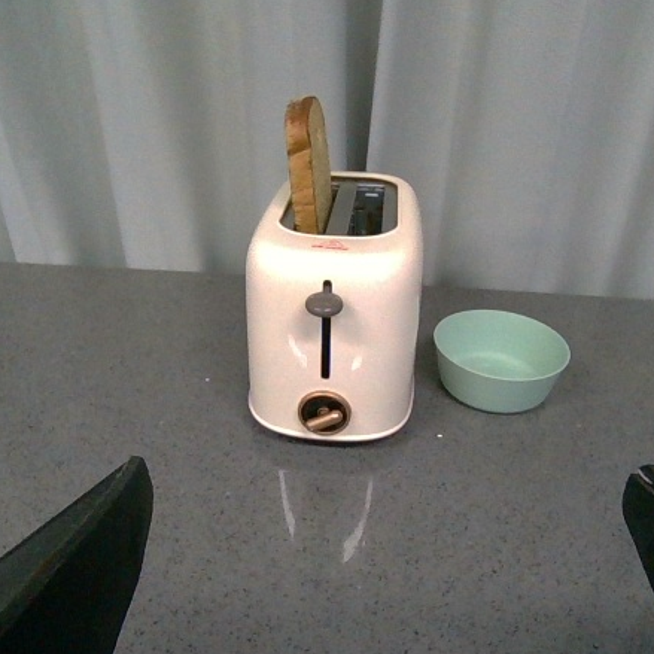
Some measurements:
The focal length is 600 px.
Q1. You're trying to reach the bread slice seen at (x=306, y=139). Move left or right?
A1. Left.

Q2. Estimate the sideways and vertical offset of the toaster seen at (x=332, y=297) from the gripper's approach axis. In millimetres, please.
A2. It's 7 mm left and 88 mm down.

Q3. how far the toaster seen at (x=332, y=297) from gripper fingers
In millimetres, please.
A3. About 287 mm straight-line.

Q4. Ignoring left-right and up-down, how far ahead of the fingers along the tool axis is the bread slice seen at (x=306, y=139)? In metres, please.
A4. Close to 0.369 m.

